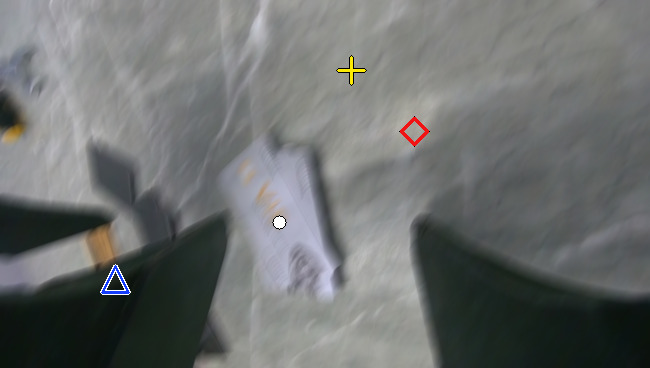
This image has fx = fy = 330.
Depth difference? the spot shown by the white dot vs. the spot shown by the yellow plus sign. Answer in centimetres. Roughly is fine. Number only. 4
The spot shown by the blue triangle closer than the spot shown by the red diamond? Yes
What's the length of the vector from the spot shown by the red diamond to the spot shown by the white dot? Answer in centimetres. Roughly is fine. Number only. 10
